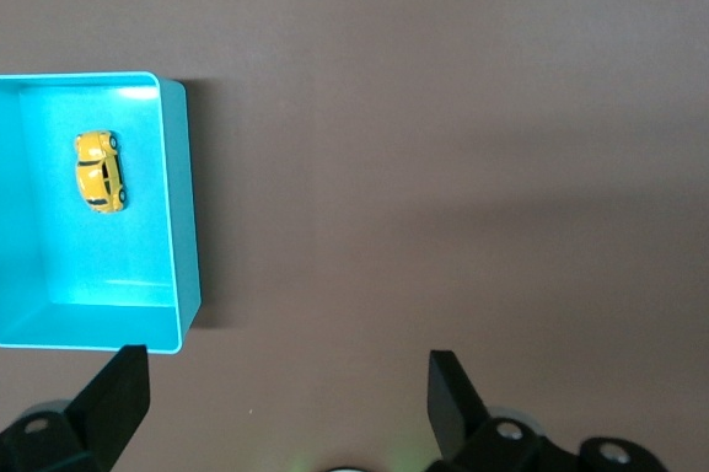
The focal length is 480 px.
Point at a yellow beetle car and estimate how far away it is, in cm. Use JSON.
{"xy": [98, 176], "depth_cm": 58.4}
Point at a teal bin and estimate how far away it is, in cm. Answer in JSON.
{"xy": [74, 277], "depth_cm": 65.8}
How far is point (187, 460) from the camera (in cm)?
71.2
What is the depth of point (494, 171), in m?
0.578
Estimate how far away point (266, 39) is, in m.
0.564
